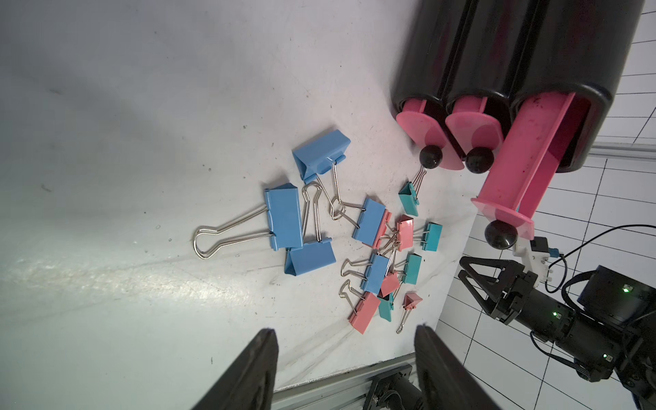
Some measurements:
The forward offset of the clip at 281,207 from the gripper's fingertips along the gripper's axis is 105mm.
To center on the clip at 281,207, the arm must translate left.
